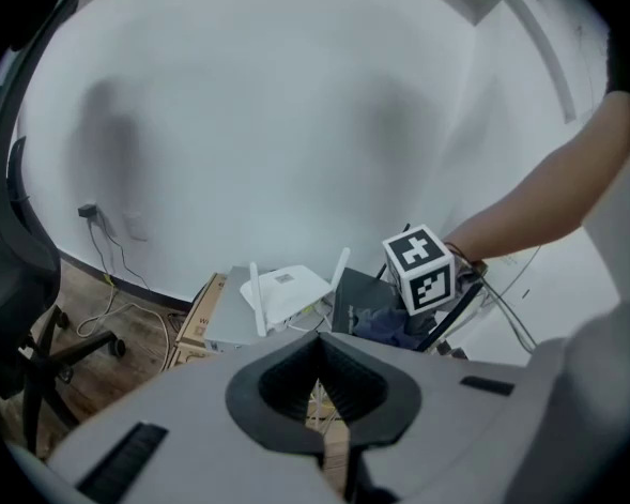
If I'm looking through this camera, how far away is pixel (x=200, y=247)?
Approx. 42.9 cm
Which sits in front relative to the camera, pixel (x=414, y=124) or pixel (x=183, y=264)?
Pixel (x=414, y=124)
Give me the direct distance from pixel (x=344, y=270) to pixel (x=414, y=124).
Approx. 43.3 cm
What's the distance to pixel (x=218, y=216) from the camera position?
Approx. 39.3 cm
